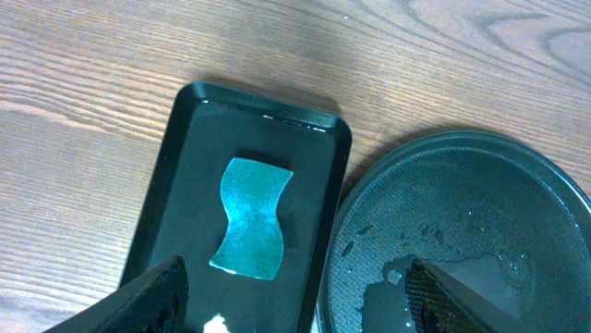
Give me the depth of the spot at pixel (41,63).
The distance from the camera to the spot at pixel (41,63) is 33.7 centimetres.
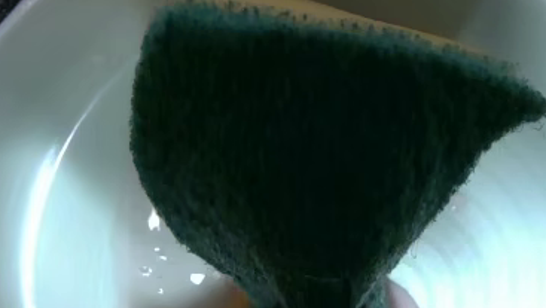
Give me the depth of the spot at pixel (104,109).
The distance from the camera to the spot at pixel (104,109) is 10.5 centimetres.
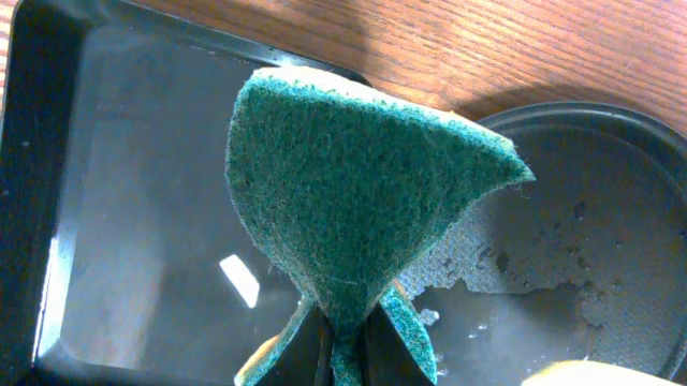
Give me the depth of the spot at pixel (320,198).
The distance from the camera to the spot at pixel (320,198) is 7.8 centimetres.
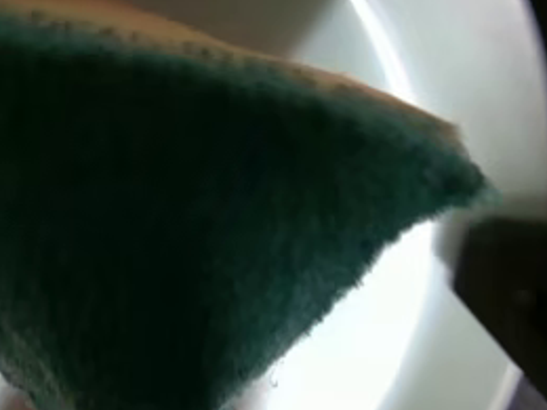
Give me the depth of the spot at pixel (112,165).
The distance from the camera to the spot at pixel (112,165) is 7.1 centimetres.
